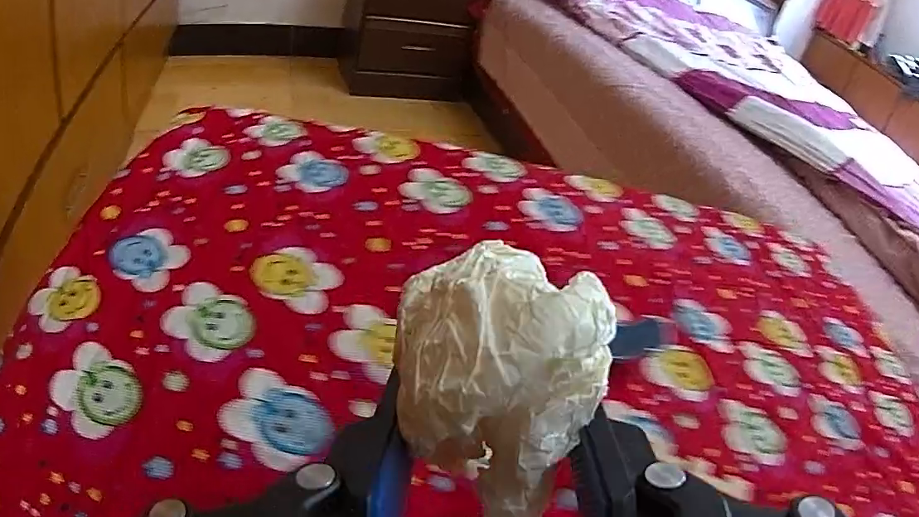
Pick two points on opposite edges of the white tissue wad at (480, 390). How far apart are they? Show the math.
Actual span ≈ 3.6 cm
Edge pixels: (395, 361), (582, 426)
Span in the image = √((582 - 395)² + (426 - 361)²) = 198 px
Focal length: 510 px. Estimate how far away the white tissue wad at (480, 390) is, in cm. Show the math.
Depth = focal length × actual span / span in the image = 510 × 3.6 / 198 = 9.3 cm
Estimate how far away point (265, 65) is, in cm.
162.0
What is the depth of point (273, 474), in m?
0.147
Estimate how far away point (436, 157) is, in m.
0.330
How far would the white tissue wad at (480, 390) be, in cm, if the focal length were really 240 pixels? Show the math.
Depth = focal length × actual span / span in the image = 240 × 3.6 / 198 = 4.4 cm
